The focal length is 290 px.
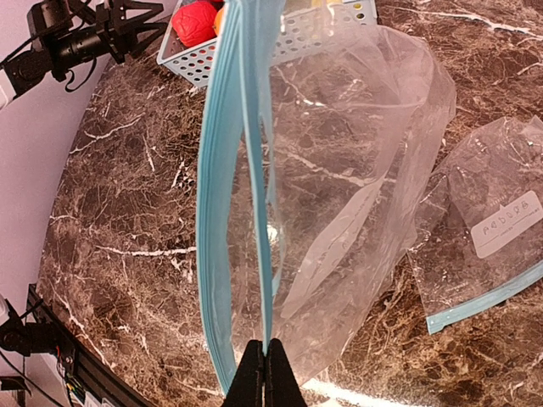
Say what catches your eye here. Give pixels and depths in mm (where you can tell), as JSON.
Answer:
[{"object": "zip-top bag", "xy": [356, 187], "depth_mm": 260}, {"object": "zipper", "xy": [256, 127]}]

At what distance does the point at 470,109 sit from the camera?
9.17 inches

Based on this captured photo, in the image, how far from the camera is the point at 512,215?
19.2 cm

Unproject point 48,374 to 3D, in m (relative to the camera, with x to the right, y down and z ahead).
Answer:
(-0.471, 0.374, 0.440)

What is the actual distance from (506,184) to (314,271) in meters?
0.198

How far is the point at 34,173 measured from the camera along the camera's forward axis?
0.548 meters

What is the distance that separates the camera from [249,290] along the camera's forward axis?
28.7 centimetres

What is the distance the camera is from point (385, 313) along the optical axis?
0.228 meters

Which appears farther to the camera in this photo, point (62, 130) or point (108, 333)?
point (62, 130)

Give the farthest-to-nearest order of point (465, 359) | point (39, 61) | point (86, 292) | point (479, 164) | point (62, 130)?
point (62, 130) > point (86, 292) > point (39, 61) > point (479, 164) > point (465, 359)

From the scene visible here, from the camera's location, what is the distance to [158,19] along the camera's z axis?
574mm

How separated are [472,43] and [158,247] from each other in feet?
1.544

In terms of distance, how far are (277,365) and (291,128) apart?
0.254 metres

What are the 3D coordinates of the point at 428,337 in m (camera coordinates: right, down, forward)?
(0.142, 0.115, 0.205)

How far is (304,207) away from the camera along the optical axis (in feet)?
0.887

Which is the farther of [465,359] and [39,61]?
[39,61]

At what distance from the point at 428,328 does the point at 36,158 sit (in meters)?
0.796

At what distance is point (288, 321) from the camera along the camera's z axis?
0.247 meters
